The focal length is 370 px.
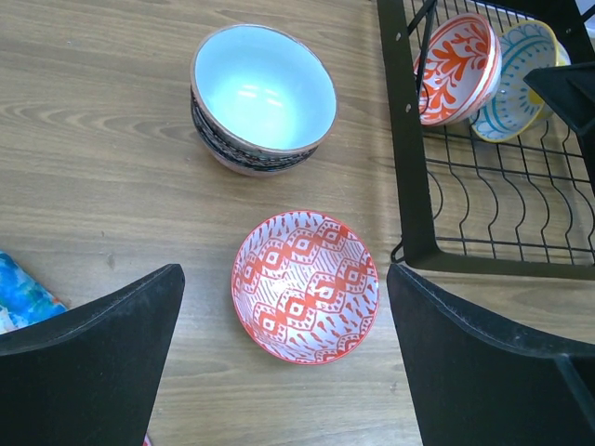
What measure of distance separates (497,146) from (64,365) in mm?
499

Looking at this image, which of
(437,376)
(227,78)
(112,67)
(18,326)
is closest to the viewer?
(437,376)

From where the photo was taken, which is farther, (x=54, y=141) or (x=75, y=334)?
(x=54, y=141)

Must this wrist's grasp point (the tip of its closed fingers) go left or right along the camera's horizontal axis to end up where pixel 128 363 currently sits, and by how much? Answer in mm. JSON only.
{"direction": "left", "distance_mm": 43}

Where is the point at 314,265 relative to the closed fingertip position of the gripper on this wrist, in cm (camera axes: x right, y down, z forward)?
(2.0, 1.5, 17.8)

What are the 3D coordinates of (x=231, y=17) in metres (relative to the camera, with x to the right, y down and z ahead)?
(-0.078, -0.242, 0.415)

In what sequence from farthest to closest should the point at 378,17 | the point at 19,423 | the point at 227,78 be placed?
1. the point at 378,17
2. the point at 227,78
3. the point at 19,423

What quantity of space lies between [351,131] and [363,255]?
0.168 metres

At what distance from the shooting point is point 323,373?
0.313 meters

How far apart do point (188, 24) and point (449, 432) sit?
44.0cm

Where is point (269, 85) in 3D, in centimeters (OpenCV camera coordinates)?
(-2.7, -12.6, 32.0)

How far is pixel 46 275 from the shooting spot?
282 millimetres

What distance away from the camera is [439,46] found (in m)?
0.415

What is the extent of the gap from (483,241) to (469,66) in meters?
0.198

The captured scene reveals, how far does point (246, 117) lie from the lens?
1.004 feet

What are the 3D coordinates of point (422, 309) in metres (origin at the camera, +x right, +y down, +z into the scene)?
(0.037, 0.025, 0.109)

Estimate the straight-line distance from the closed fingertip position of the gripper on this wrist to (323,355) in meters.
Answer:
0.142

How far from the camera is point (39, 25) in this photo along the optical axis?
0.349 m

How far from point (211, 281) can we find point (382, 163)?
22.2 cm

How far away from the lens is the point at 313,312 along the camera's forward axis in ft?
1.033

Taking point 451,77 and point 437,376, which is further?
point 451,77

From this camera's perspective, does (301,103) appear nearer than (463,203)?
Yes

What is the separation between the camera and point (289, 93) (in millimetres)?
321

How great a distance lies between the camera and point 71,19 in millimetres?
361

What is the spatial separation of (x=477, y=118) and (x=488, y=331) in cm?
41.6

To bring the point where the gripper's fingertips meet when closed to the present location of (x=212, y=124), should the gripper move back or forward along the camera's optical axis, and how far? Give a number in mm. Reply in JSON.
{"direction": "forward", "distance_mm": 114}

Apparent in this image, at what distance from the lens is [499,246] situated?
0.407 metres
